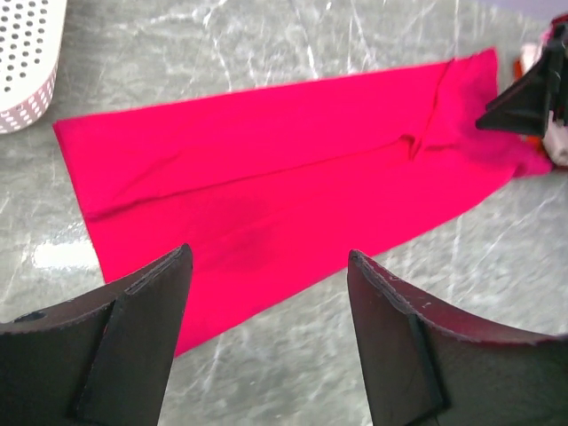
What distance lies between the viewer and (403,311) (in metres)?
0.082

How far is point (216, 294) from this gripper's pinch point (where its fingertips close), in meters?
0.230

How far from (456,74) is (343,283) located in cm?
40.0

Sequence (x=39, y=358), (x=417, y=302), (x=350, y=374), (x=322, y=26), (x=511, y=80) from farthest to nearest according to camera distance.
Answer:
(x=511, y=80) → (x=322, y=26) → (x=350, y=374) → (x=417, y=302) → (x=39, y=358)

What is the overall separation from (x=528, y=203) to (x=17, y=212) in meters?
0.693

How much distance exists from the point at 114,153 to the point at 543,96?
0.469m

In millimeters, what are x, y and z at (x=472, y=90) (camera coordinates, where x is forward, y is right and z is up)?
(559, 309, 204)

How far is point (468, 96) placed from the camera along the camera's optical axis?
0.554 meters

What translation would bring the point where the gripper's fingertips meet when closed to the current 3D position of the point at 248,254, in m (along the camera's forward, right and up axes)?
(0.232, -0.031, -0.025)

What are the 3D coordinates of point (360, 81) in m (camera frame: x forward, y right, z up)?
(0.494, 0.111, 0.191)

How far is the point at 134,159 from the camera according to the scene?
1.175 ft

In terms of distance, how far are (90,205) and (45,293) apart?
0.291 ft

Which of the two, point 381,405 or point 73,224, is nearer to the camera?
point 381,405

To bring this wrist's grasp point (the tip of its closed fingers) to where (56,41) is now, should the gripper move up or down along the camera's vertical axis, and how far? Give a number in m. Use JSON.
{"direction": "up", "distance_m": 0.161}

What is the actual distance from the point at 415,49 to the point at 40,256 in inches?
22.91

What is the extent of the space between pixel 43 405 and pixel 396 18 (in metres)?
0.644

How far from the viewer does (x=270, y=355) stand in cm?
36.9

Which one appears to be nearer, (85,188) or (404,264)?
(85,188)

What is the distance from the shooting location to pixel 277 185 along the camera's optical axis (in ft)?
1.345

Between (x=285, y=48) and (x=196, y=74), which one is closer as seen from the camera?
(x=196, y=74)

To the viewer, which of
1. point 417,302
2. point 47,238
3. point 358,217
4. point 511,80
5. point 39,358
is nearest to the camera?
point 39,358

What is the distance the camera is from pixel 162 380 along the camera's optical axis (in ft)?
0.382

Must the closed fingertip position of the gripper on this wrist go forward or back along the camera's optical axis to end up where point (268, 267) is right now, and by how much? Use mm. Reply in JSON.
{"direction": "forward", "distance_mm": 236}

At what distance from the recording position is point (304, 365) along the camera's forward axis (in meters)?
0.379

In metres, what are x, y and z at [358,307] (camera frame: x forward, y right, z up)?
(0.127, 0.028, -0.034)

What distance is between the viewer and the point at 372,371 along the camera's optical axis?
0.357 feet

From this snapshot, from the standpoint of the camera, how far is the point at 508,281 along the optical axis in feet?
1.669
